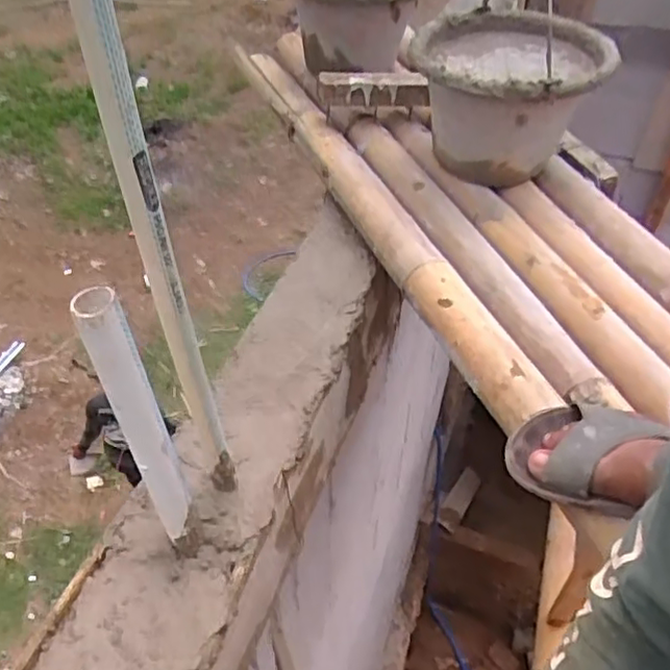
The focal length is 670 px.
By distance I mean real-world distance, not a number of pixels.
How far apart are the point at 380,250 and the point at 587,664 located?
0.629 meters

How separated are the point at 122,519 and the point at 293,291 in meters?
0.382

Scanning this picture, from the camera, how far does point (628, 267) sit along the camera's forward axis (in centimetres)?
86.6

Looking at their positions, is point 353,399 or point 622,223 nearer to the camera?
point 622,223

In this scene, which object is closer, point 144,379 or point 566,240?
point 144,379

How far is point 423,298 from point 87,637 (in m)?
0.513

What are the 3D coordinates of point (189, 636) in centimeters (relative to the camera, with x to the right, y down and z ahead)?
(-12.8, 26.4, 57.2)

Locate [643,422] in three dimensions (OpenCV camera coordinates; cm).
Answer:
(26.9, 7.7, 61.3)

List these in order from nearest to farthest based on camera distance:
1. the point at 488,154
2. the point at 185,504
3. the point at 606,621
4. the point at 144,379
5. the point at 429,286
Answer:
the point at 606,621
the point at 144,379
the point at 185,504
the point at 429,286
the point at 488,154

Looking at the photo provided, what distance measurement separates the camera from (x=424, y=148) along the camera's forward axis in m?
1.086

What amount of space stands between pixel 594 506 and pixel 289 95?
980mm

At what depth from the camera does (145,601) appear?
0.584 meters

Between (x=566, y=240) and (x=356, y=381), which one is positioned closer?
(x=566, y=240)

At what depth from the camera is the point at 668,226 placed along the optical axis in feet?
7.668

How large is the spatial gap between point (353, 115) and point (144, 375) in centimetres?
71.6

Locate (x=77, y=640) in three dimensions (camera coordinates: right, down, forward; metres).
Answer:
(-0.223, 0.264, 0.556)

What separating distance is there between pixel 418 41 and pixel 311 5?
30.1 cm

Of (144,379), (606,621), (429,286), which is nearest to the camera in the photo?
(606,621)

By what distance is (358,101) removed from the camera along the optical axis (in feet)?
3.408

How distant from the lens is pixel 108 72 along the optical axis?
354 mm

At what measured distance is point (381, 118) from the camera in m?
1.088

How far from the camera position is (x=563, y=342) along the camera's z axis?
75.4 cm

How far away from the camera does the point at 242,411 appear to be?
743mm
